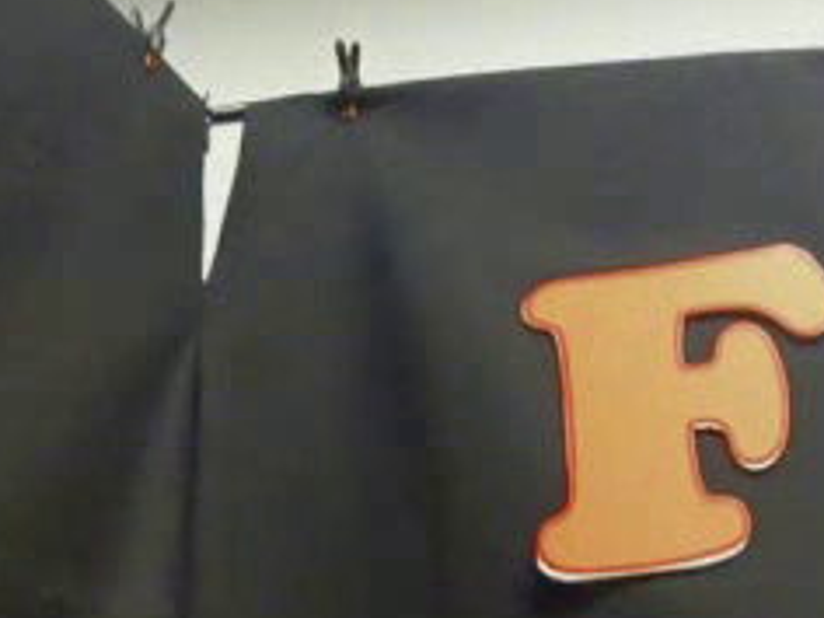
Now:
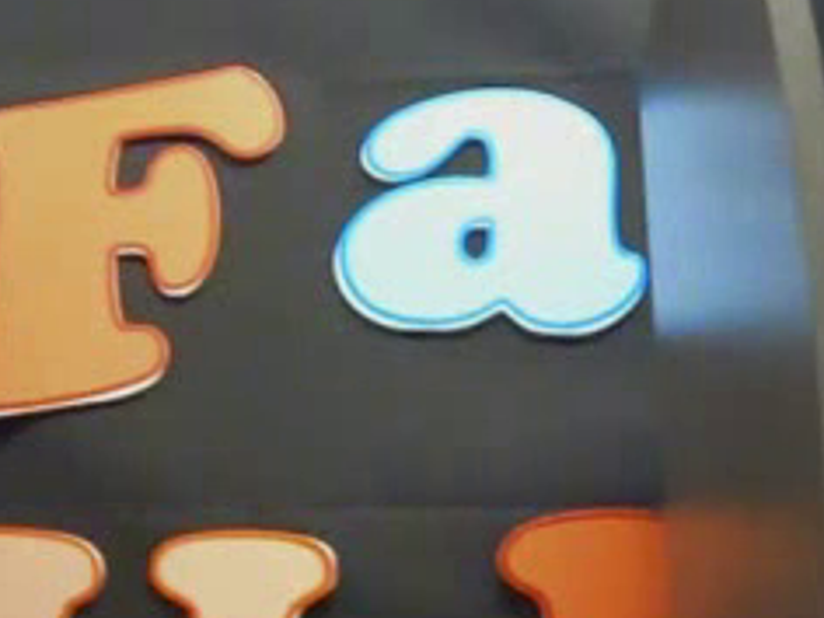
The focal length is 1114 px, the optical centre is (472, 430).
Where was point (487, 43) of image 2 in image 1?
out of view
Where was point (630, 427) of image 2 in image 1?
out of view
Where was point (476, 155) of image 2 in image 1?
out of view
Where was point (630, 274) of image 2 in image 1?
out of view
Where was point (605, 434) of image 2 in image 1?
out of view
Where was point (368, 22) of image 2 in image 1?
out of view
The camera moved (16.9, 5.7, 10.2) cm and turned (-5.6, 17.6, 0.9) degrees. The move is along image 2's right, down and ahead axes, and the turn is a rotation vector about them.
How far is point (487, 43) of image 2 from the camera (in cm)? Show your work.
In image 1: out of view, so can't triangulate
Depth by eye ≈ 84.9 cm
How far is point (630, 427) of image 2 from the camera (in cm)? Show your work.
In image 1: out of view, so can't triangulate
Depth by eye ≈ 73.4 cm
